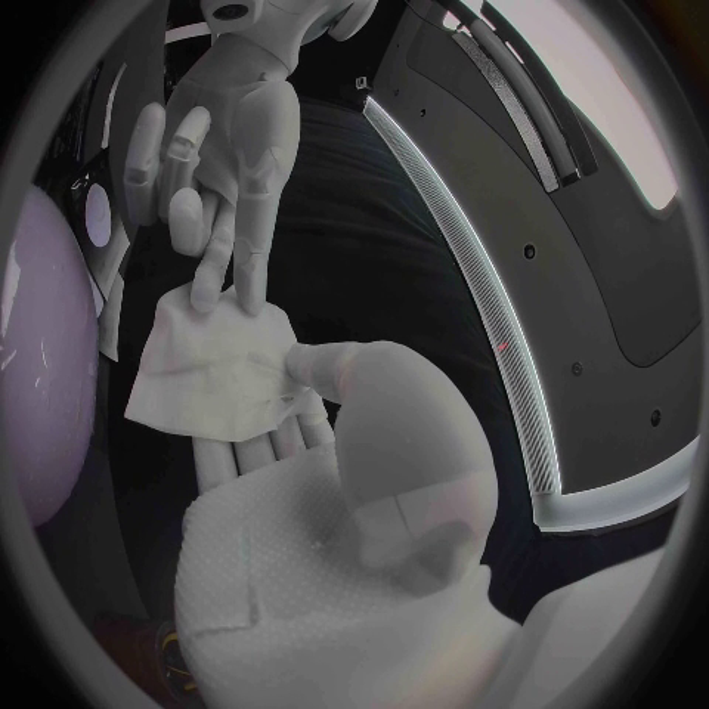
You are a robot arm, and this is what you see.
closest to lens, point (482,247) or point (355,284):
point (355,284)
camera range to point (387,290):
84 centimeters
lens-to-point (492,248) distance:
105 centimeters
Euclidean distance point (387,290) to point (492,248):
87 centimeters
point (374,247) z distance from camera:
91 centimeters
viewer distance to point (429,149):
134 centimeters
